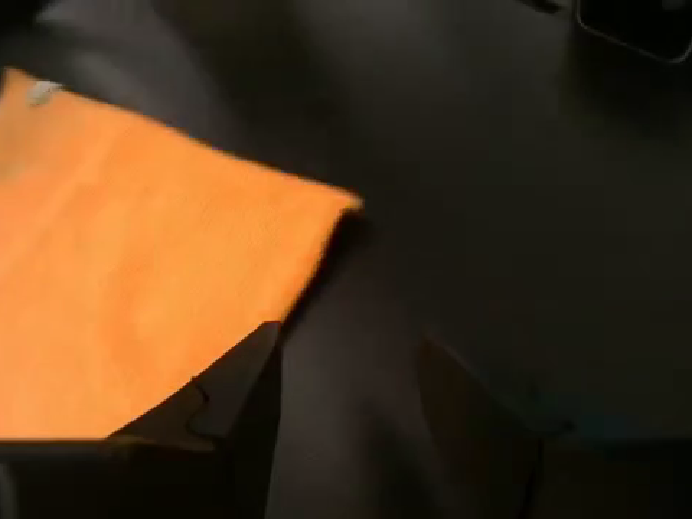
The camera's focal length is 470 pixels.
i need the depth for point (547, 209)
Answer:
0.156 meters
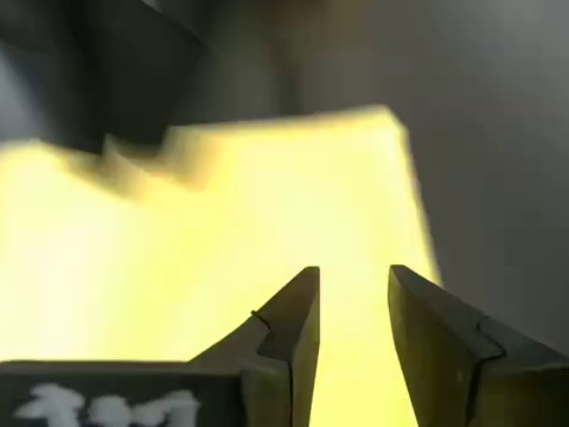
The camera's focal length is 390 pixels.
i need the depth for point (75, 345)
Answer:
0.170 meters
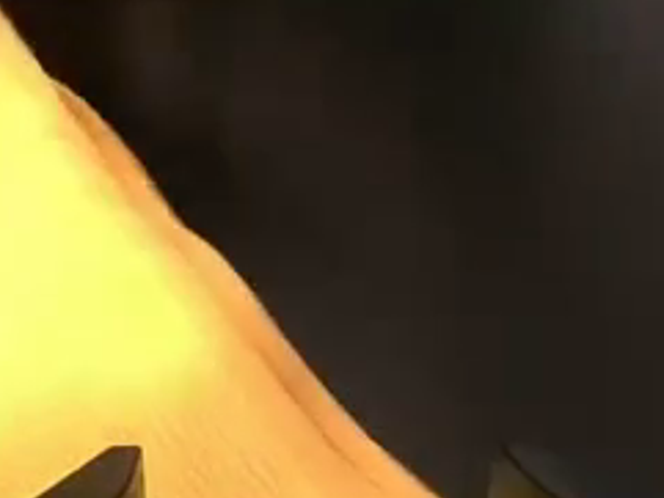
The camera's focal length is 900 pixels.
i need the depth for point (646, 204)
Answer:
0.173 meters
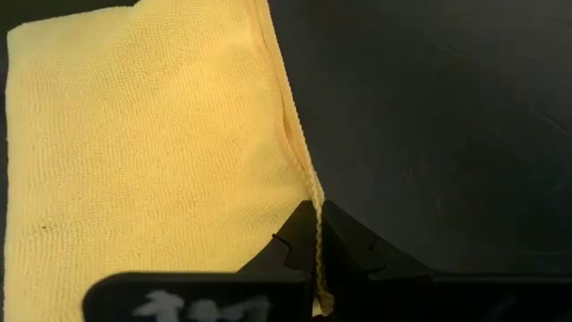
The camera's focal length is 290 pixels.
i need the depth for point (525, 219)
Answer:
0.134 meters
